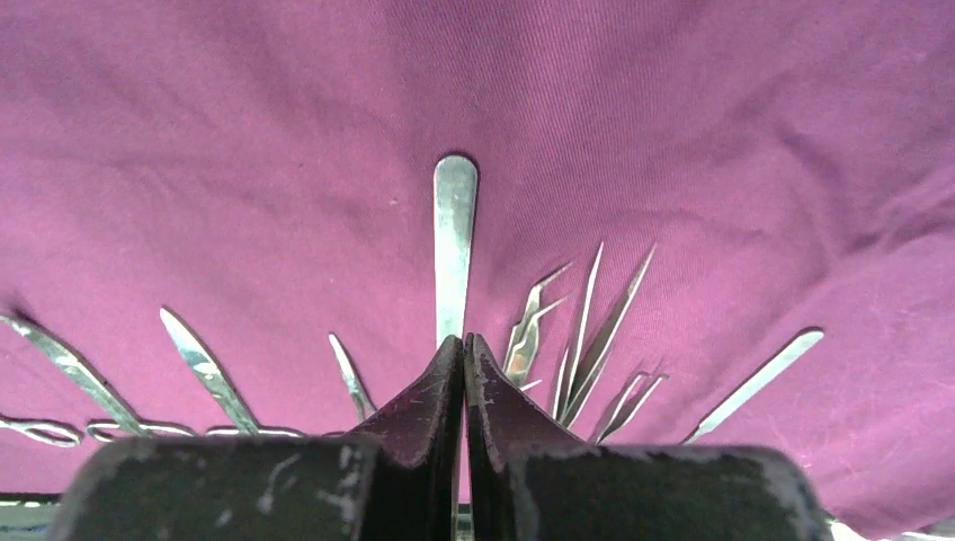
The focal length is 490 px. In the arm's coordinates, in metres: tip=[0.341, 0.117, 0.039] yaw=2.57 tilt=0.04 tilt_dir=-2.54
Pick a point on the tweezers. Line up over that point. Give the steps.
Tweezers: at (356, 389)
Spot straight below the gripper: (465, 290)
Error right in the picture: about -0.049 m
Error up in the picture: about -0.070 m
Picture right, in the arm's axes = (cos(yaw), sin(yaw)) = (cos(2.57), sin(2.57)) = (-0.841, 0.541)
Picture up, in the arm's axes = (-sin(yaw), cos(yaw)) = (-0.541, -0.841)
Move = error right * picture right + error up * picture up = -0.049 * (-0.841, 0.541) + (-0.070) * (-0.541, -0.841) = (0.079, 0.032) m
New position = tip + move = (0.341, 0.117) + (0.079, 0.032) = (0.420, 0.149) m
Length of the move = sqrt(0.079^2 + 0.032^2) = 0.085 m
Lined up to begin with (within 0.02 m)? 0.085 >= 0.02, so no
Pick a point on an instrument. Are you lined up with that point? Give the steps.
Instrument: at (201, 361)
Spot straight below the gripper: (465, 290)
Error right in the picture: about -0.107 m
Error up in the picture: about -0.045 m
Picture right, in the arm's axes = (cos(yaw), sin(yaw)) = (cos(2.57), sin(2.57)) = (-0.841, 0.541)
Picture up, in the arm's axes = (-sin(yaw), cos(yaw)) = (-0.541, -0.841)
Move = error right * picture right + error up * picture up = -0.107 * (-0.841, 0.541) + (-0.045) * (-0.541, -0.841) = (0.114, -0.020) m
New position = tip + move = (0.341, 0.117) + (0.114, -0.020) = (0.455, 0.097) m
Length of the move = sqrt(0.114^2 + (-0.020)^2) = 0.116 m
Lined up (within 0.02 m)? 0.116 >= 0.02, so no
